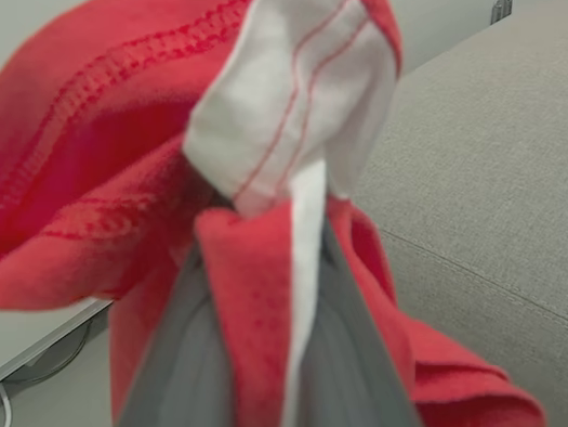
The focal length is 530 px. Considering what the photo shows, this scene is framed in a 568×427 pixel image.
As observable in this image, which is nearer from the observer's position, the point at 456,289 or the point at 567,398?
the point at 567,398

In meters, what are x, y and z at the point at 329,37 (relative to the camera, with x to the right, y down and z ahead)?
(0.006, -0.024, 0.071)

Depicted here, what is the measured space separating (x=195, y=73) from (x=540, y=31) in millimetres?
800

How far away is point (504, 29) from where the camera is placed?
2.612 feet

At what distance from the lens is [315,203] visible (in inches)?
2.94

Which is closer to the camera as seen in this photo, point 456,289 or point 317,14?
point 317,14

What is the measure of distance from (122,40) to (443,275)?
39.1 centimetres

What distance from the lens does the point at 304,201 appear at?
74mm

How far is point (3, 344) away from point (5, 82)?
721 millimetres

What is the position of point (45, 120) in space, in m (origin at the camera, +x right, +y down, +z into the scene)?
(-0.037, -0.014, 0.081)

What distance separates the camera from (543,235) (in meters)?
0.413

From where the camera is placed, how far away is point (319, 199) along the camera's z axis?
7.5 cm

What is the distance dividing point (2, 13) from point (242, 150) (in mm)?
588

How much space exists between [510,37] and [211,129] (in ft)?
2.626

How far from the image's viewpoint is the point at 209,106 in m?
0.071

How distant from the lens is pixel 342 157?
83 millimetres

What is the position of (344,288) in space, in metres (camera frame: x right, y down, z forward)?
(0.008, 0.010, 0.073)

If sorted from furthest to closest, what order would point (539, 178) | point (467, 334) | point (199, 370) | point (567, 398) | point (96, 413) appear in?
point (96, 413) > point (539, 178) > point (467, 334) > point (567, 398) > point (199, 370)

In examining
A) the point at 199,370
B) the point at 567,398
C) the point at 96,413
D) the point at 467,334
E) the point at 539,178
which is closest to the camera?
the point at 199,370

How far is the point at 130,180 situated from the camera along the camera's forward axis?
0.085 meters

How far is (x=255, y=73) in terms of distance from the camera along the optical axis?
0.225 feet

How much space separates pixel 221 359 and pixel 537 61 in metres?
0.692

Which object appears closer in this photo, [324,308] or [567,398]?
[324,308]
